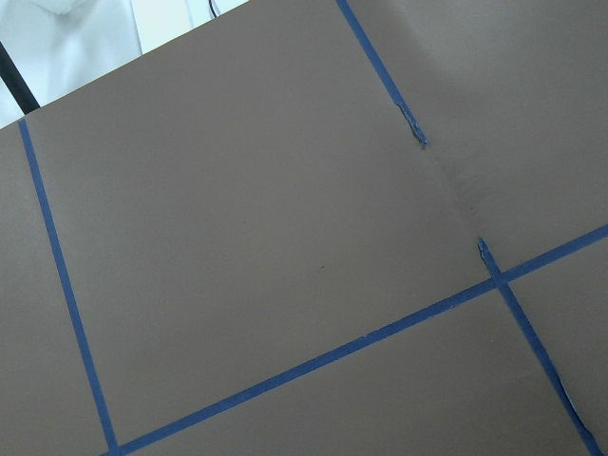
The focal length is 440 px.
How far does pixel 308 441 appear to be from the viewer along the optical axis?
40.4 cm

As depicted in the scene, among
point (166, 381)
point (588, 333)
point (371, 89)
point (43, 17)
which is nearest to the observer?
point (588, 333)

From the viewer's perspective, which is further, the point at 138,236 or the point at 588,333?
the point at 138,236

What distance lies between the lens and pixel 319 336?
1.385ft

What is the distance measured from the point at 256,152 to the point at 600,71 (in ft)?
1.15

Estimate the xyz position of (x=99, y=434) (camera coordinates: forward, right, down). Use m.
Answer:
(0.438, -0.204, 0.203)

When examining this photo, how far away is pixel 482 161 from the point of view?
0.43 m

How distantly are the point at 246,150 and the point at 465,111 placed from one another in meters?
0.23

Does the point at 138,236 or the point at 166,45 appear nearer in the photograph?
the point at 138,236

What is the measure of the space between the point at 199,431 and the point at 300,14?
0.45m

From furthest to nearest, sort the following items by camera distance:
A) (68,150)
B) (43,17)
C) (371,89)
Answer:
(43,17)
(68,150)
(371,89)

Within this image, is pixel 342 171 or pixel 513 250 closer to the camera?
pixel 513 250

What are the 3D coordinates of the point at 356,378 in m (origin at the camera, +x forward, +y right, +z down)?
(0.409, 0.048, 0.137)

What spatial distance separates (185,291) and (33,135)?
279 millimetres

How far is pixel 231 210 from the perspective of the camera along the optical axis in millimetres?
465

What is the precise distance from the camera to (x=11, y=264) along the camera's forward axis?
0.50 meters

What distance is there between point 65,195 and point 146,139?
114 mm

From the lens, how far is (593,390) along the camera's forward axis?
0.37 meters

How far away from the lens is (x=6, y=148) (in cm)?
53.1

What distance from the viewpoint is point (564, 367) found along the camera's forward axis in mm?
381

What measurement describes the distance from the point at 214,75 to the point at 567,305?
430mm

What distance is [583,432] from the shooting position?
14.50 inches

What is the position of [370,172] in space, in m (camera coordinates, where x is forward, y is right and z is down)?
(0.448, 0.066, -0.059)
